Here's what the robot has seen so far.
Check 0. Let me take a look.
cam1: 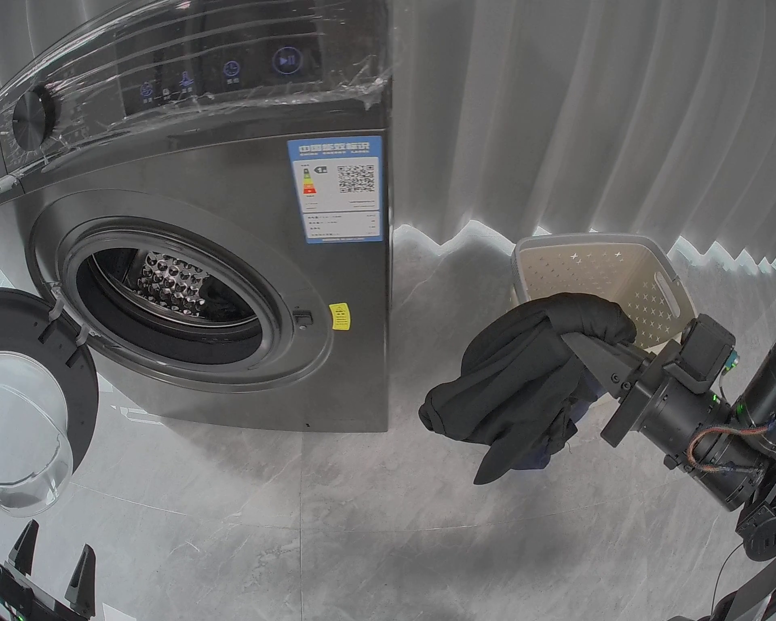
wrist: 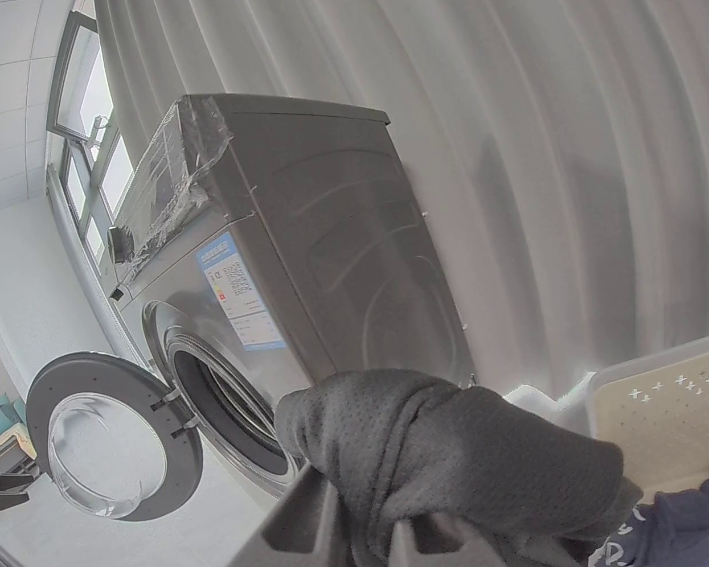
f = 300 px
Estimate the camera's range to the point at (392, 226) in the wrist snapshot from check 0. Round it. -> 43 cm.
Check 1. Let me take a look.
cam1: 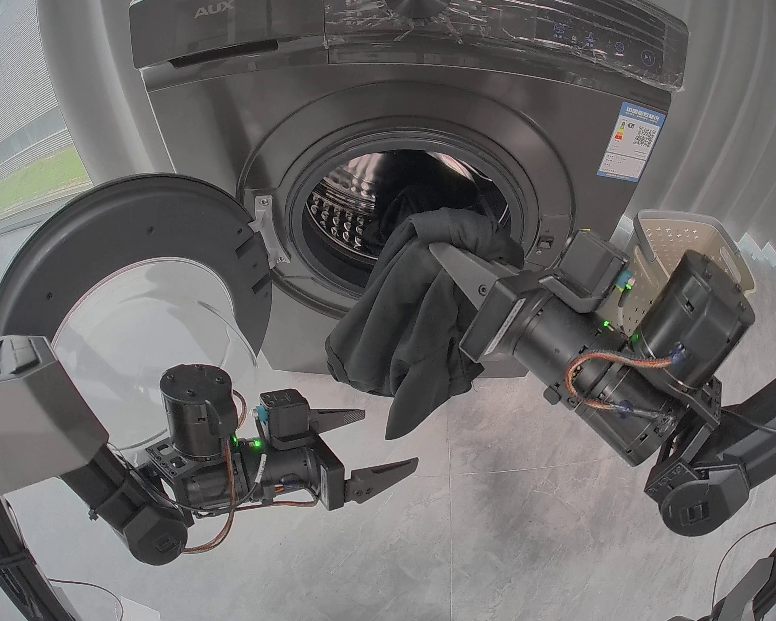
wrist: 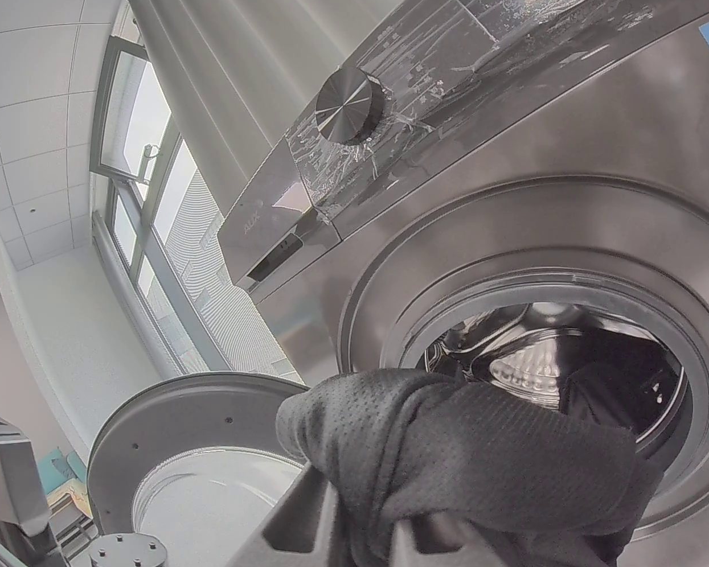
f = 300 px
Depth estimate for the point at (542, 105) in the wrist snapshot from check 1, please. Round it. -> 14 cm.
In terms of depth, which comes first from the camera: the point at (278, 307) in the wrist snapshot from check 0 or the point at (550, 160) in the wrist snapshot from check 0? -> The point at (278, 307) in the wrist snapshot from check 0.
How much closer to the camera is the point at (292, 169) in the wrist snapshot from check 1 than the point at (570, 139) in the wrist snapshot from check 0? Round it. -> 23 cm.
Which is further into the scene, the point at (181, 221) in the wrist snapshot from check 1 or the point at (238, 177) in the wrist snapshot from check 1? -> The point at (181, 221) in the wrist snapshot from check 1.
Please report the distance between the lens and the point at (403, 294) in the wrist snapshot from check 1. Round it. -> 27 cm.
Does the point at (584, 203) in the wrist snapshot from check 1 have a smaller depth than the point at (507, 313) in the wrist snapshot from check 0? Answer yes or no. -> Yes.
